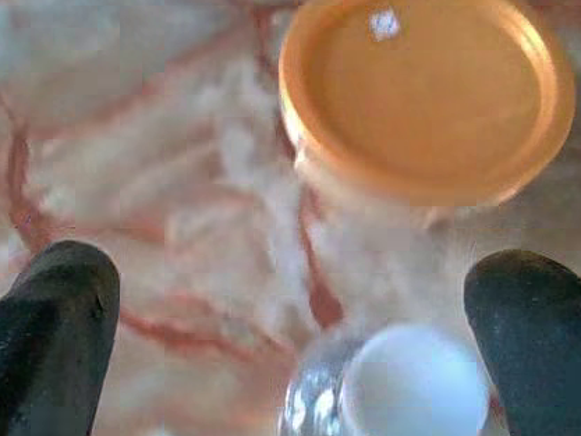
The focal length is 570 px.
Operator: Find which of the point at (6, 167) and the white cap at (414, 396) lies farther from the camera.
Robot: The point at (6, 167)
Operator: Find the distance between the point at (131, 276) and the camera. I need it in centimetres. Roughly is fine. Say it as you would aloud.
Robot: Twenty-eight centimetres
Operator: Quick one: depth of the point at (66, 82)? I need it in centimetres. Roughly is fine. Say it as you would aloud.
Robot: Thirty-three centimetres
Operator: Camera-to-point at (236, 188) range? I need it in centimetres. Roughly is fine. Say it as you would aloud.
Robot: Thirty centimetres
